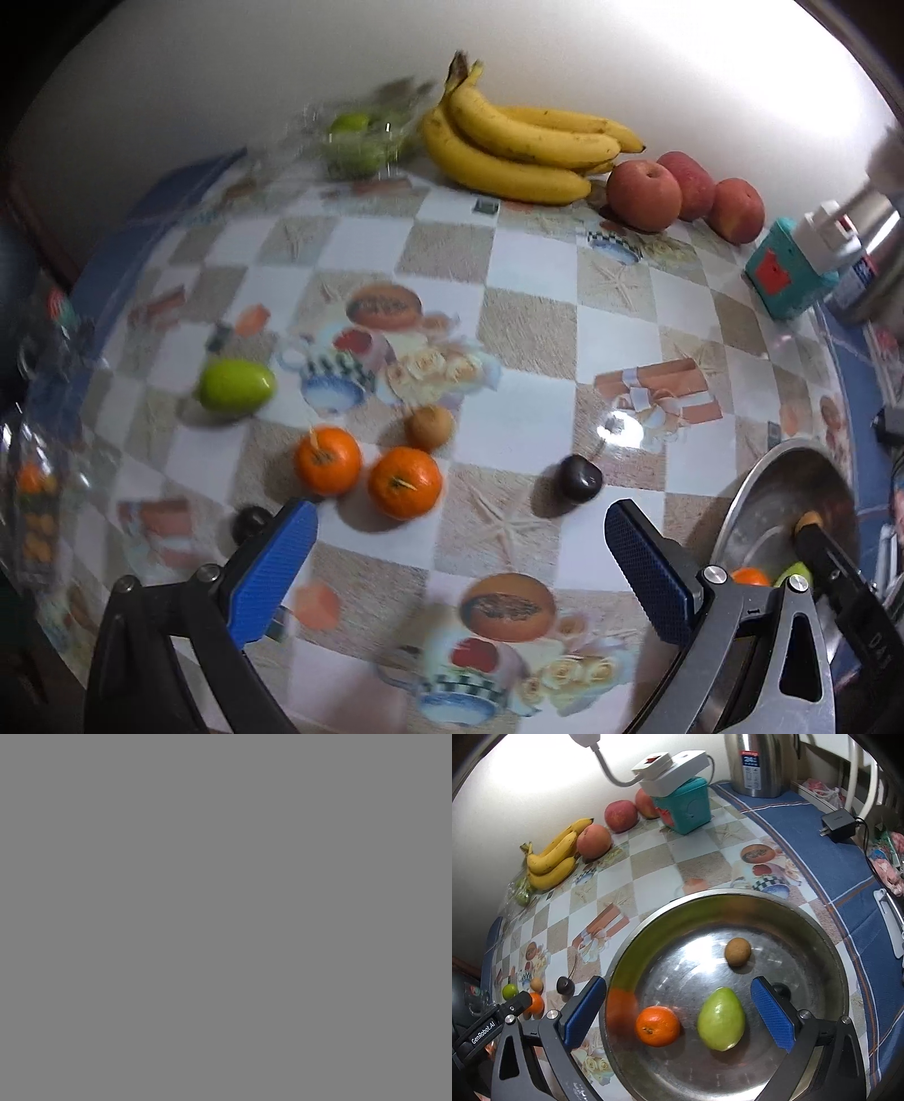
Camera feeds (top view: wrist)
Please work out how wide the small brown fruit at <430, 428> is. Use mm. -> about 27 millimetres
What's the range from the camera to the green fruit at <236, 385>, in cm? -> about 17 centimetres
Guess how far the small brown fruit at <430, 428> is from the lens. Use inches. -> about 7 inches
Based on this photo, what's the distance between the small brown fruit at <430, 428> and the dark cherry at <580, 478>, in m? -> about 0.08 metres
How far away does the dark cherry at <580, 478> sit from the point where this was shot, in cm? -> about 17 centimetres
